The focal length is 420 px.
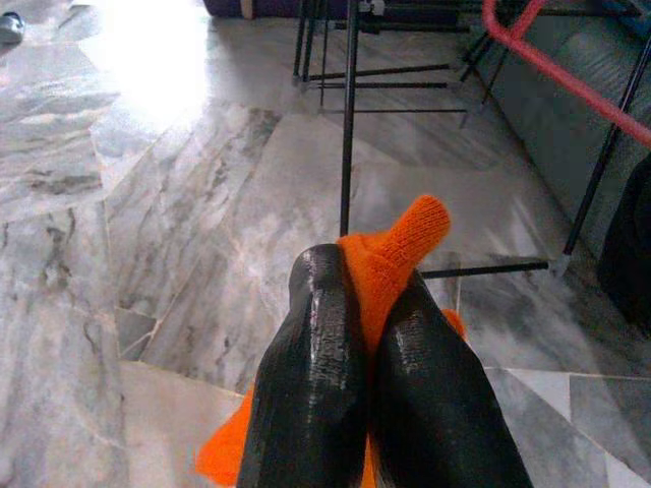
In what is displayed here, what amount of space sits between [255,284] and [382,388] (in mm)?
881

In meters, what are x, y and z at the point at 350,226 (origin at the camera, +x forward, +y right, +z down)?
(1.043, 0.053, -0.045)

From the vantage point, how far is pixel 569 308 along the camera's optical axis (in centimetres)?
95.2

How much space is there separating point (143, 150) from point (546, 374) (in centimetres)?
115.0

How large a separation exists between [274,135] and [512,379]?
2.939 feet

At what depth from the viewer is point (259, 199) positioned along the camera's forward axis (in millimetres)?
1069

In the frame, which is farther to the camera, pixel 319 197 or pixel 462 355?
pixel 319 197

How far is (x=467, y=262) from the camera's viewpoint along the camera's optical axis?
1004mm

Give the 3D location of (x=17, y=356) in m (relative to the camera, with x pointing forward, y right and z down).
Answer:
(0.787, -0.605, 0.218)

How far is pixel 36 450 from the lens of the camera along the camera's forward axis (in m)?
0.70

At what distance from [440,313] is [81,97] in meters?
1.50

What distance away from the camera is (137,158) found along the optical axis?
112.3 cm

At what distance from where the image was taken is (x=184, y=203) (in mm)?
1041

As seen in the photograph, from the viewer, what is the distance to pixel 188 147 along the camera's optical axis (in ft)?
3.81

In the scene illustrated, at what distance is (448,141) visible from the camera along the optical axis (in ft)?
4.14

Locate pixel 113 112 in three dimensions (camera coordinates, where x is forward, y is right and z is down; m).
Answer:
(1.224, -0.652, -0.397)

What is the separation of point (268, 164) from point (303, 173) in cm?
10.5

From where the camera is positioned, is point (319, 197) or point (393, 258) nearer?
point (393, 258)

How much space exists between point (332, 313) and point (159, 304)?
0.90 m

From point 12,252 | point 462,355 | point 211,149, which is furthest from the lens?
point 211,149

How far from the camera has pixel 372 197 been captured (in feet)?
3.63

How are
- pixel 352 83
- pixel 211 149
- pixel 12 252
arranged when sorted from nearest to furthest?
1. pixel 352 83
2. pixel 12 252
3. pixel 211 149

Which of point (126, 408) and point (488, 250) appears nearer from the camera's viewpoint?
point (126, 408)
